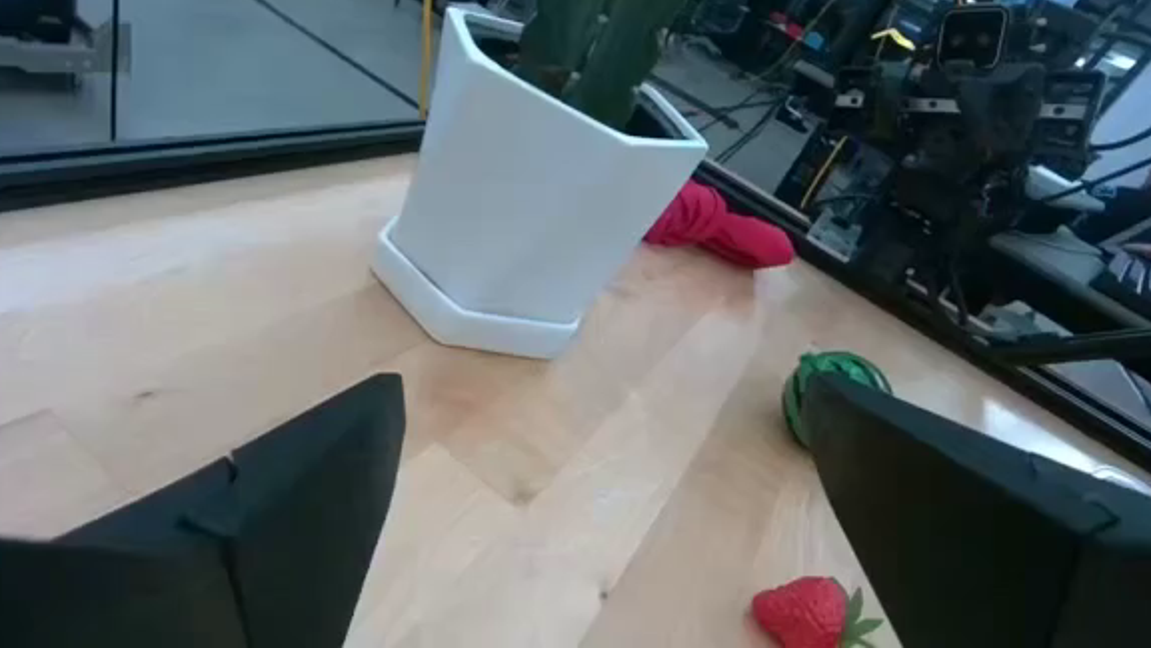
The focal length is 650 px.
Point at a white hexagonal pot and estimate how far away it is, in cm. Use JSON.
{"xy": [542, 189], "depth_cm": 28.7}
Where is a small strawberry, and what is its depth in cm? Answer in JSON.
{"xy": [806, 611], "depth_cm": 25.9}
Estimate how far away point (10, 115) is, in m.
1.767
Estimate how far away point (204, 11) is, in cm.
297.2
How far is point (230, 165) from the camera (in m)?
0.380
